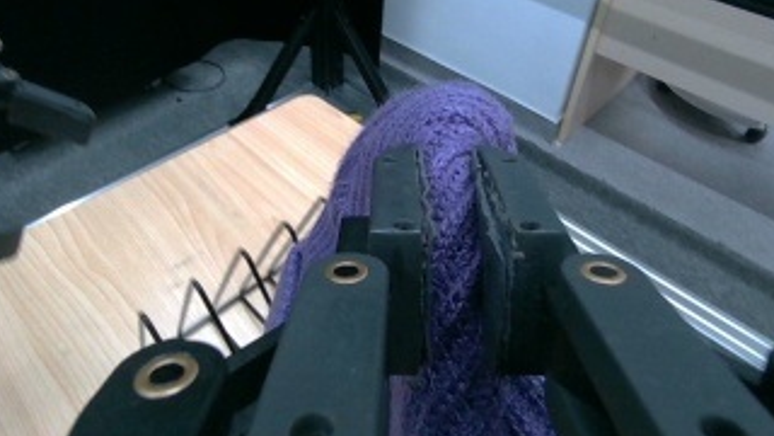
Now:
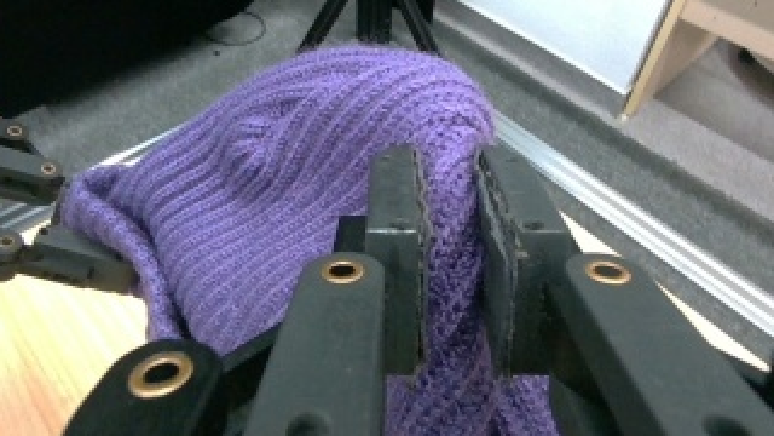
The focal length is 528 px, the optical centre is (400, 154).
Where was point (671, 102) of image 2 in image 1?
[599, 129]
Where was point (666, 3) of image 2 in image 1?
[582, 40]
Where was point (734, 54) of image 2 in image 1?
[653, 86]
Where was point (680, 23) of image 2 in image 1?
[597, 57]
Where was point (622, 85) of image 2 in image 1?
[554, 115]
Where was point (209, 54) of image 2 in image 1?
[171, 100]
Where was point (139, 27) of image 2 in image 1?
[103, 77]
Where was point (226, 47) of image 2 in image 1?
[187, 93]
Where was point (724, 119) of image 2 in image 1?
[645, 142]
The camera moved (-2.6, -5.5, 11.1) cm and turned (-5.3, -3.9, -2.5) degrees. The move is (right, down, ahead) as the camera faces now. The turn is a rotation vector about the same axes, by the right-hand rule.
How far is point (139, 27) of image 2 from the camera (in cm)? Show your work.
Same point in image 1: (103, 77)
Lens distortion: small
Without the rotation = (103, 77) rotated by (5.3, 3.9, 2.5) degrees = (148, 18)
Disparity in x = 148 - 139 = 9 px, too small to triangulate
Depth by eye ≈ 143.4 cm
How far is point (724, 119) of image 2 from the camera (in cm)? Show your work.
Same point in image 1: (645, 142)
Lens distortion: small
Without the rotation = (645, 142) rotated by (5.3, 3.9, 2.5) degrees = (693, 104)
Disparity in x = 693 - 724 = -31 px
Pixels from centre = 693 - 400 = 293 px
Depth = (focal length * move right - pixels from centre * move ahead) / disparity = (528 * (-2.6) - 293 * 11.1) / (-31) = (-1372.8 - 3252.3) / (-31) = -4625.1 / (-31) = 149.2 cm
